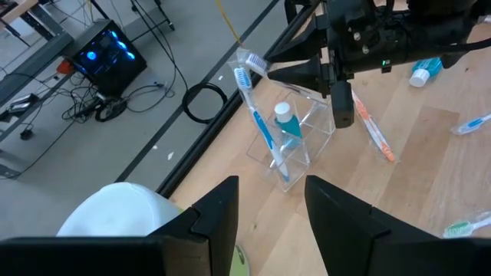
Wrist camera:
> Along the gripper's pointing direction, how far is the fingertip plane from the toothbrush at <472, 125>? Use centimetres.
~23.0 cm
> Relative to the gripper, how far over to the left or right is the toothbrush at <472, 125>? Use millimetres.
right by 299 mm
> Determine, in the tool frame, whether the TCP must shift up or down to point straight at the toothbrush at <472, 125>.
down
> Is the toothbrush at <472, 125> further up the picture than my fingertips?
yes
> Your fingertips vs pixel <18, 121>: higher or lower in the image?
lower
